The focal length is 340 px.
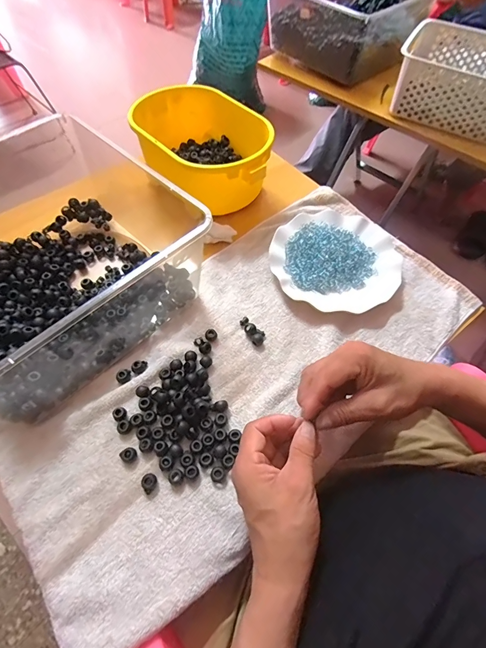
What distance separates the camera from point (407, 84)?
0.698m

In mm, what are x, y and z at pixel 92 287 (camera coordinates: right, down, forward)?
(-209, -50, 478)

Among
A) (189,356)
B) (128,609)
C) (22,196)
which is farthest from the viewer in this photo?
(22,196)

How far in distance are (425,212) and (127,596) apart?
1.500m

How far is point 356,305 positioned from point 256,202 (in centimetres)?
25.4

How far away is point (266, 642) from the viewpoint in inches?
9.72

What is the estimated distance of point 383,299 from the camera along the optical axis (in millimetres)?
485

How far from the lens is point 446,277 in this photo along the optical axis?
509 mm

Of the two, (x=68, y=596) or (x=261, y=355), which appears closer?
(x=68, y=596)

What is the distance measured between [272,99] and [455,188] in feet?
3.098

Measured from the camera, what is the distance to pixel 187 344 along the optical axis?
438 mm

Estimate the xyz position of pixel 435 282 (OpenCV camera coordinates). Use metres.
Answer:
(0.284, -0.061, 0.510)

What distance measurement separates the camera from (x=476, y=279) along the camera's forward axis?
3.870 feet

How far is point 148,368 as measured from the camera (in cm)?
41.7

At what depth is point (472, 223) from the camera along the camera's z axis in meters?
1.204

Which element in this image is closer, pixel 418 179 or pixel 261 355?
pixel 261 355

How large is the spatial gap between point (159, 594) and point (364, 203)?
1.441 metres

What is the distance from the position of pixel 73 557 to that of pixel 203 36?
178.0cm

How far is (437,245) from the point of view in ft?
4.072

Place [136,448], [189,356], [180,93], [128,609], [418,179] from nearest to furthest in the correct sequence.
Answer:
[128,609] → [136,448] → [189,356] → [180,93] → [418,179]

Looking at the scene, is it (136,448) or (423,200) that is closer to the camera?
(136,448)

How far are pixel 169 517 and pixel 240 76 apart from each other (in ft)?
5.626

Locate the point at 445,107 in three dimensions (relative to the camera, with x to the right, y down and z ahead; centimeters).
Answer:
(40.7, -43.6, 69.5)
